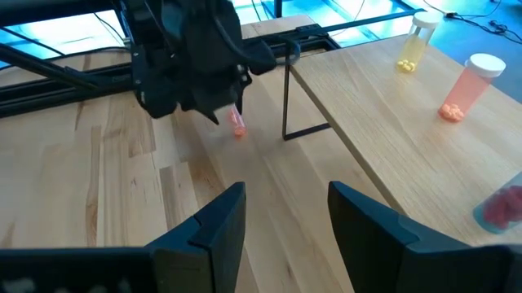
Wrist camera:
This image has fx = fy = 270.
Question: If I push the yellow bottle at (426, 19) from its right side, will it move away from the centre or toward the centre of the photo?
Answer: toward the centre

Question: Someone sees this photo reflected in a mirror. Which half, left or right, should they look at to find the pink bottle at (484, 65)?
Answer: left

